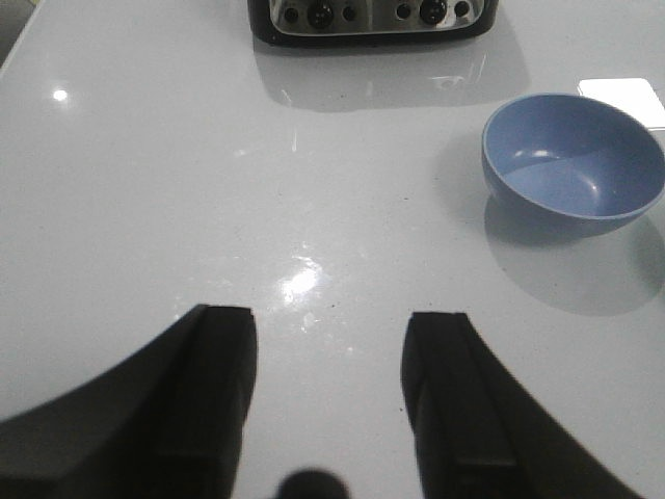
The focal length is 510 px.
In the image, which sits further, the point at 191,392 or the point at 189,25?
the point at 189,25

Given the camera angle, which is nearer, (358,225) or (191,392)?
(191,392)

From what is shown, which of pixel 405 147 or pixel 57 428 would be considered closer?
pixel 57 428

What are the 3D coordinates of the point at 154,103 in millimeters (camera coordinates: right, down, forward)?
(-181, -124, 518)

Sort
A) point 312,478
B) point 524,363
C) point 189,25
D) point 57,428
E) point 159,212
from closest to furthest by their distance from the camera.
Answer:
point 57,428 < point 312,478 < point 524,363 < point 159,212 < point 189,25

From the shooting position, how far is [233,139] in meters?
0.484

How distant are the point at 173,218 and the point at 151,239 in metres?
0.025

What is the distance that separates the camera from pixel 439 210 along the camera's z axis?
1.405ft

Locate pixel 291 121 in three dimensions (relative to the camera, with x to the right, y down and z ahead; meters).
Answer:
(-0.041, -0.103, 0.499)

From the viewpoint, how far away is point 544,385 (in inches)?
13.29

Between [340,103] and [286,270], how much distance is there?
203 millimetres

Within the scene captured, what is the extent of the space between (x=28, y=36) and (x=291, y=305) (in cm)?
47.8

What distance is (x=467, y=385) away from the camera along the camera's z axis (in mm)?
90

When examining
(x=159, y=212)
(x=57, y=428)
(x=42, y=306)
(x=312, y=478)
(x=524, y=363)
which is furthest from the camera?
(x=159, y=212)

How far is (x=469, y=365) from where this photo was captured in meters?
0.095

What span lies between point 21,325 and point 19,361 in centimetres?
2.8

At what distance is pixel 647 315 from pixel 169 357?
0.376m

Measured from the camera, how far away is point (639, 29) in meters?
0.580

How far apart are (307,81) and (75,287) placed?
298mm

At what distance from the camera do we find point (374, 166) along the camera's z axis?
1.509ft

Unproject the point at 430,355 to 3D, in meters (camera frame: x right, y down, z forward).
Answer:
(0.019, 0.025, 0.099)

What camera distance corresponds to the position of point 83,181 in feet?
1.492

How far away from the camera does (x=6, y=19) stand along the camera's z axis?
2.027ft
